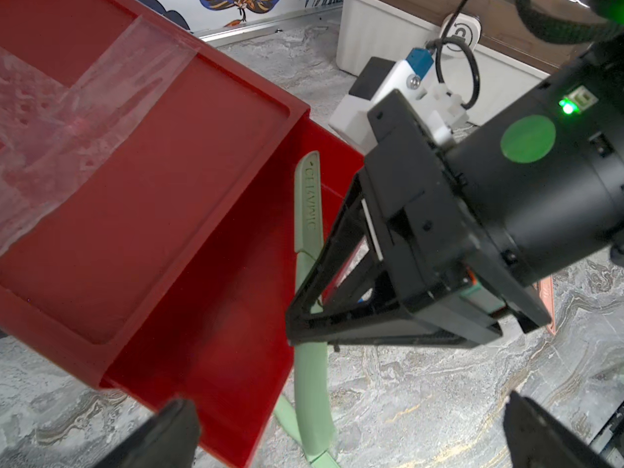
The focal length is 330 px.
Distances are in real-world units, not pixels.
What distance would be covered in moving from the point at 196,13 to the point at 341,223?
1.694 feet

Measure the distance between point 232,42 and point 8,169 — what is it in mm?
429

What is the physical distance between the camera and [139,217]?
199 millimetres

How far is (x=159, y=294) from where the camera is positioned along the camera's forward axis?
0.187 meters

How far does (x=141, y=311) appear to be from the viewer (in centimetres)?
18.3

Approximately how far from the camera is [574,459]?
66mm

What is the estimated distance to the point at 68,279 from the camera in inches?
7.27

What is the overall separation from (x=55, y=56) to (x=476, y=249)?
0.260 meters

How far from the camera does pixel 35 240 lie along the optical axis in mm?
189

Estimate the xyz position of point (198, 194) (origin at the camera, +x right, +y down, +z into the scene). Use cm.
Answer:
(-6.6, -2.2, 20.8)

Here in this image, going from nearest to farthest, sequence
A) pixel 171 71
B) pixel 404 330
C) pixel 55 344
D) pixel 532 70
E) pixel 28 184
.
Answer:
pixel 404 330 < pixel 55 344 < pixel 28 184 < pixel 171 71 < pixel 532 70

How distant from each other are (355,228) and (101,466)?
117mm

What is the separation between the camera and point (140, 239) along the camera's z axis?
0.195 m

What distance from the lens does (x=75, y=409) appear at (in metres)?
0.345

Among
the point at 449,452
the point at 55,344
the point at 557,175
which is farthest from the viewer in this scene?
the point at 449,452

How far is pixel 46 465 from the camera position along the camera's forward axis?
32.9 cm

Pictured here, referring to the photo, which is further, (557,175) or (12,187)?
(12,187)

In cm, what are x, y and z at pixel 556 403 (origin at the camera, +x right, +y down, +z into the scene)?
(30.7, 19.9, 38.2)

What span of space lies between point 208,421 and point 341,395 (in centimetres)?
18.5

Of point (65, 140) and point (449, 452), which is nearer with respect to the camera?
point (65, 140)

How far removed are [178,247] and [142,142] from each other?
6.7 cm

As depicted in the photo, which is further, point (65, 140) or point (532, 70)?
point (532, 70)

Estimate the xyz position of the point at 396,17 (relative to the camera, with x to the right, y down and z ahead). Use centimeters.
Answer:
(11.4, -27.0, 42.8)
